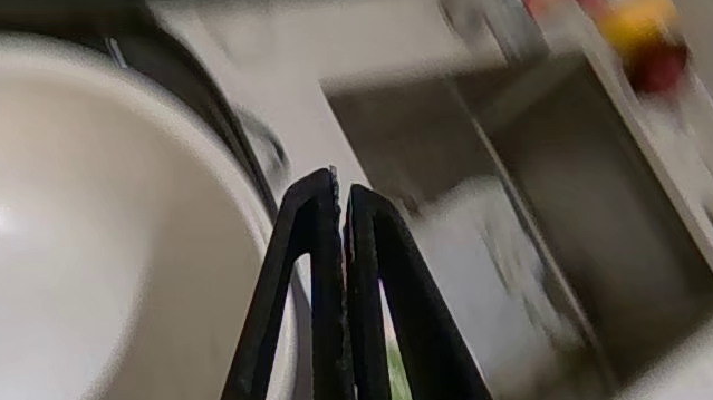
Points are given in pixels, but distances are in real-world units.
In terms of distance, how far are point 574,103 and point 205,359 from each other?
2.586 feet

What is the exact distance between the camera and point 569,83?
1025 millimetres

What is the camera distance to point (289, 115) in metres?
0.66

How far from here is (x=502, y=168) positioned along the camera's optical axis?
43.99 inches

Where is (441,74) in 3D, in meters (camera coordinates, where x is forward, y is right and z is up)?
(0.824, 0.091, 0.138)

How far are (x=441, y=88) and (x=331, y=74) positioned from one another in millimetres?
181

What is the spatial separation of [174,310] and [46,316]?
0.07 m

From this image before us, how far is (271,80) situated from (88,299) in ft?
1.10

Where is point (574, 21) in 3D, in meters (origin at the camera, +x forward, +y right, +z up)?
(1.025, 0.287, 0.238)

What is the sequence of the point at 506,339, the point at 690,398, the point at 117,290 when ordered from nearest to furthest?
the point at 117,290 < the point at 690,398 < the point at 506,339

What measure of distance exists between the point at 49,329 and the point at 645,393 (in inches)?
24.49

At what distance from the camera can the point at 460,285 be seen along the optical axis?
3.131 feet

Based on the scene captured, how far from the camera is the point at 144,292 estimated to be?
385 millimetres

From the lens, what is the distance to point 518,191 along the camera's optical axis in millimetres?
1113

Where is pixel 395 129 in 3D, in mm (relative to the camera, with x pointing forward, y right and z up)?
(844, 42, 79)

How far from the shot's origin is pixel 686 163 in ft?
3.37

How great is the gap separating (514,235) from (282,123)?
52.2 centimetres

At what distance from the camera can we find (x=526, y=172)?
109.7 centimetres

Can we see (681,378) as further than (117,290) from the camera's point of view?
Yes

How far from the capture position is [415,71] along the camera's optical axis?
788 mm

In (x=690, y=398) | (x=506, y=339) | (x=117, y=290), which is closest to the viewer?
(x=117, y=290)

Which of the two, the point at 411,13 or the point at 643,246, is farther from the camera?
the point at 643,246

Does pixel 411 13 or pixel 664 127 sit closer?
pixel 411 13
